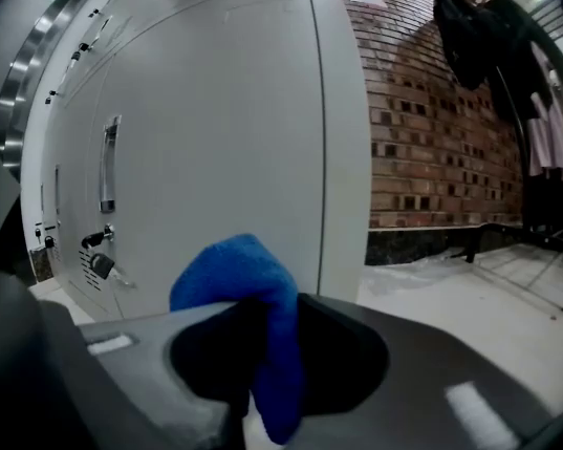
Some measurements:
### Does the bunched blue terry cloth at (243, 279) fall at a range of less than 0.2 m from the camera?
Yes

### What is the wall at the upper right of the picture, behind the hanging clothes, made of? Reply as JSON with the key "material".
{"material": "brick"}

### How far is the grey metal cabinet doors at (229, 107) from where the picture was taken?
0.092 m

### Which is the more faraway one, the spot at pixel (215, 282) or the spot at pixel (179, 172)?
The spot at pixel (179, 172)

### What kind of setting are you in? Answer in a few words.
Indoors, by metal lockers

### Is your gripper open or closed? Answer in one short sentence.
Your gripper is closed on a blue cloth.

